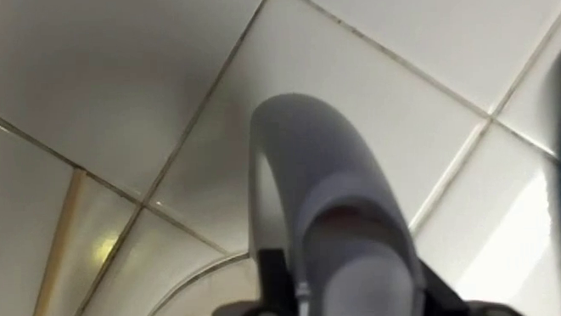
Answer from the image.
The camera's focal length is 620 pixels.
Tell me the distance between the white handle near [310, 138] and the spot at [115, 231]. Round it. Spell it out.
fourteen centimetres
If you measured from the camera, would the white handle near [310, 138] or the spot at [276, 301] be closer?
the spot at [276, 301]
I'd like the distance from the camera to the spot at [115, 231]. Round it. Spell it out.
twenty-seven centimetres
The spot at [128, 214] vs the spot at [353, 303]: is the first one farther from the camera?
yes
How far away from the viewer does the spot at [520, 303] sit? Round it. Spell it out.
twenty-nine centimetres
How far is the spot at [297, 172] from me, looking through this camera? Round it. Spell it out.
sixteen centimetres
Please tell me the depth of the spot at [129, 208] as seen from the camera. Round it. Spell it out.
twenty-seven centimetres
